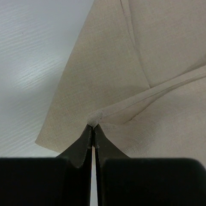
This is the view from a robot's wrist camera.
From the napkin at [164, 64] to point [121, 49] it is 6.5cm.
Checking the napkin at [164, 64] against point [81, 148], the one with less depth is point [81, 148].
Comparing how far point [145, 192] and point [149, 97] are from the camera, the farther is point [149, 97].
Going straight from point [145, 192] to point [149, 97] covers 20.9cm.
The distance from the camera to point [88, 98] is 22.2cm.
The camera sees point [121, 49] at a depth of 22.9cm.
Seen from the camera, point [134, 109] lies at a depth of 22.7cm.
